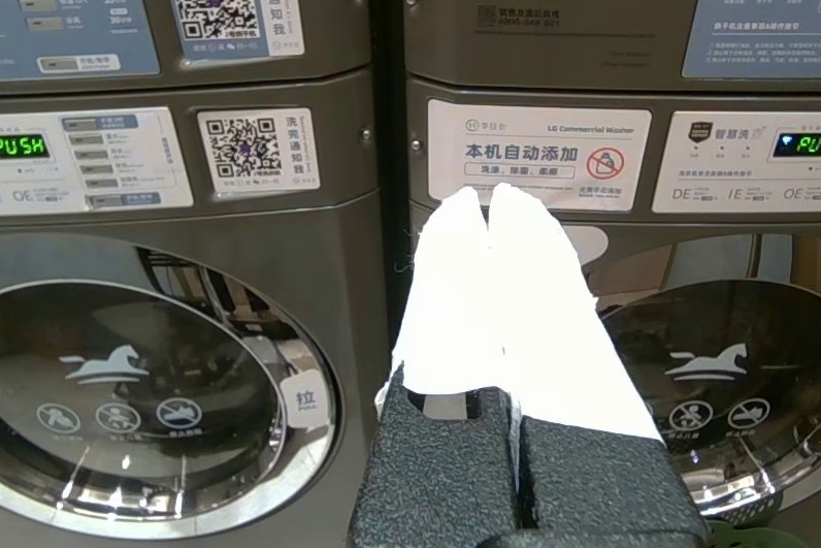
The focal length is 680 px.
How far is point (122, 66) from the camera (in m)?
0.547
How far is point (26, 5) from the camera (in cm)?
51.1
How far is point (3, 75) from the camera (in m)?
0.543
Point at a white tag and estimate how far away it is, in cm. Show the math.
Position in the image: (563, 153)
Endpoints: (429, 151), (641, 161)
Apparent span = √((641 - 429)² + (161 - 151)²) = 212 px
Actual span ≈ 18.7 cm
Depth = focal length · actual span / apparent span = 680 · 18.7 / 212 = 60.0 cm
